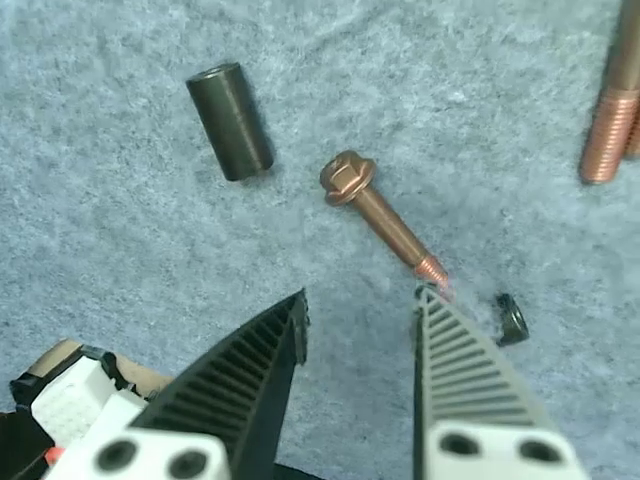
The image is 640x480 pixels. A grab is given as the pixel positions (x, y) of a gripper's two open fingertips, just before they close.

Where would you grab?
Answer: [[185, 133], [292, 104]]

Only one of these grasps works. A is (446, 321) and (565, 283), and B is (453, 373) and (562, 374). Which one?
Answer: A

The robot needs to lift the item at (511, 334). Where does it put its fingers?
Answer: [[468, 325], [555, 319]]

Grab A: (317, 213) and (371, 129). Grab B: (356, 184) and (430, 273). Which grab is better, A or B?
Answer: A

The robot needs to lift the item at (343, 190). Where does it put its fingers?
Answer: [[350, 245], [433, 204]]

